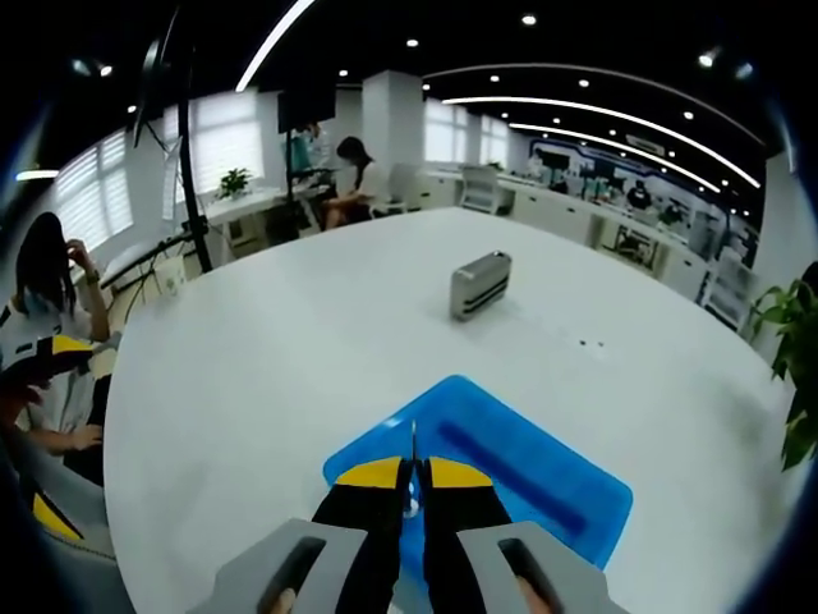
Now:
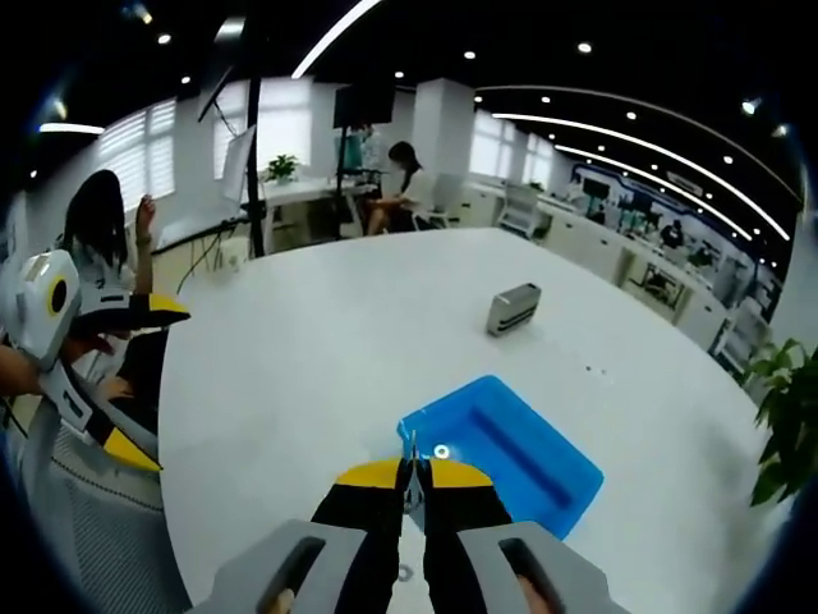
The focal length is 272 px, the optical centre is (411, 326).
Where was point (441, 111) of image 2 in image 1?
[389, 104]
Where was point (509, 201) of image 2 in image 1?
[468, 183]
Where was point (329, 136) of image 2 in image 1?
[275, 142]
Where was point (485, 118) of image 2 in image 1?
[435, 105]
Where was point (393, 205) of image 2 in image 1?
[349, 203]
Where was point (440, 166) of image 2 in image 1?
[393, 157]
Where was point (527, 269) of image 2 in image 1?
[492, 240]
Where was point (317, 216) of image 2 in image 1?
[275, 227]
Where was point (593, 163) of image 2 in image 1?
[550, 136]
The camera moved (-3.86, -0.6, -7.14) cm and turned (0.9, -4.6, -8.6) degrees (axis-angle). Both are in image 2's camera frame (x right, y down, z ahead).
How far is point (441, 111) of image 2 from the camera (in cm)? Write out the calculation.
Match in image 1: (389, 104)
Lens distortion: too large to triangulate
Depth by eye: about 296.8 cm
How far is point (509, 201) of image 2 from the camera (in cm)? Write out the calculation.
Match in image 1: (468, 183)
Lens distortion: too large to triangulate
Depth by eye: about 260.2 cm
